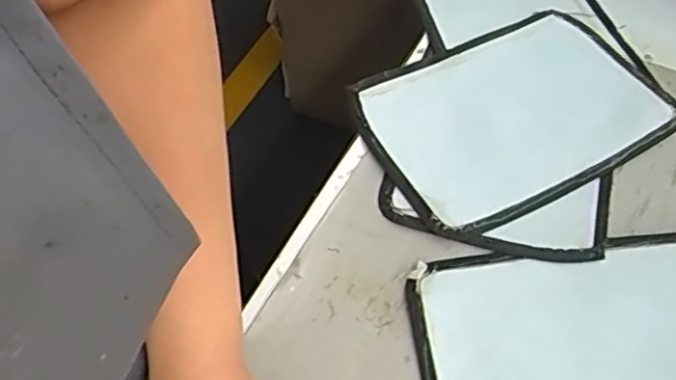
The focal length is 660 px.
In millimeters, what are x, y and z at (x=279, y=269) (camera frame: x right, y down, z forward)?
(-38, 51, 424)

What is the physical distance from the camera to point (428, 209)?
44.7cm

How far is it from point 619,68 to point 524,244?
0.584ft

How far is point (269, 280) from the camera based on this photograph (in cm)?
42.4

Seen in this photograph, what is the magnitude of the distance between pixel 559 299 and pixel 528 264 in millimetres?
30

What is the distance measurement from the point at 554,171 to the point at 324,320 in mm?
190

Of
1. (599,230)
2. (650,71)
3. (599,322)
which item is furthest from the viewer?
(650,71)

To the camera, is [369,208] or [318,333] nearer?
[318,333]

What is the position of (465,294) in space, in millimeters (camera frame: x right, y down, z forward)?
(80, 66, 414)

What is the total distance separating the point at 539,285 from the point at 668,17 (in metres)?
0.29

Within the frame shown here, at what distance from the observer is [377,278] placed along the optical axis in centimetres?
42.3

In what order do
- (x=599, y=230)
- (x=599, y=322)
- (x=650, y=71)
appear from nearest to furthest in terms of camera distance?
(x=599, y=322) < (x=599, y=230) < (x=650, y=71)

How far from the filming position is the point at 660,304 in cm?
39.6

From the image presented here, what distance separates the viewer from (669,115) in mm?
473

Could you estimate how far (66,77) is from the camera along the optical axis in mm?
125

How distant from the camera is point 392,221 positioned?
0.45 meters

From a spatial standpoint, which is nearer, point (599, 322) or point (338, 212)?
point (599, 322)

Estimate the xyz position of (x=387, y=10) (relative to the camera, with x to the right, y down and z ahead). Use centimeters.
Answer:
(9.7, -35.5, 129.6)

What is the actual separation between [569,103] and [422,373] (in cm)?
23.3

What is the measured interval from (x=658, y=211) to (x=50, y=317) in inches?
15.92

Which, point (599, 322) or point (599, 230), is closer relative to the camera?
point (599, 322)

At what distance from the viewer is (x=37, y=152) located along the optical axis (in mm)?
125

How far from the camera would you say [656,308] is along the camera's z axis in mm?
395
